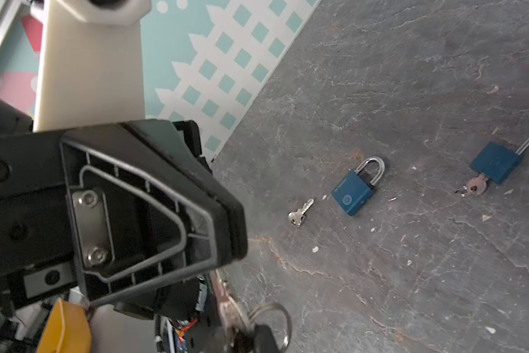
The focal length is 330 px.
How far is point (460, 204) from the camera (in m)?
0.278
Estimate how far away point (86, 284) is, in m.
0.128
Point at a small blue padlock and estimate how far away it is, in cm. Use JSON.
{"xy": [351, 194], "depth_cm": 35.3}
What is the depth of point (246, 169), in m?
0.566
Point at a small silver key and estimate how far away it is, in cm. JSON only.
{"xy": [295, 217], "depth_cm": 41.9}
